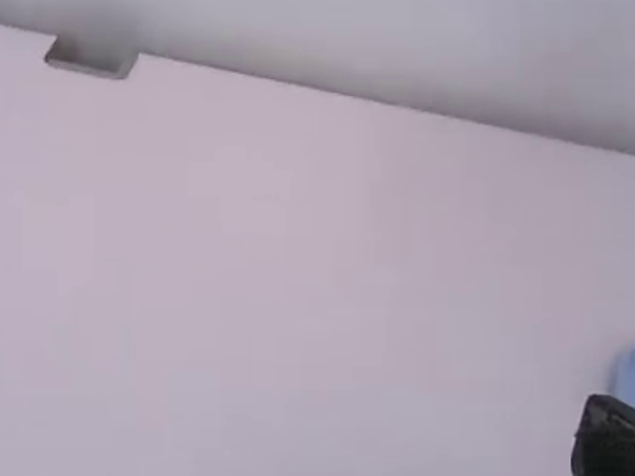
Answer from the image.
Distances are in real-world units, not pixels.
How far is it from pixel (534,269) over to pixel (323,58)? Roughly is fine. 20 centimeters
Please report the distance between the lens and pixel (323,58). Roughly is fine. 47 centimeters
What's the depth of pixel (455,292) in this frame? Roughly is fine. 39 centimeters
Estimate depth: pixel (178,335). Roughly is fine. 35 centimeters
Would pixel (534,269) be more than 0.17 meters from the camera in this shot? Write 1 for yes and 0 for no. 1
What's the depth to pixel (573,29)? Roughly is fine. 42 centimeters
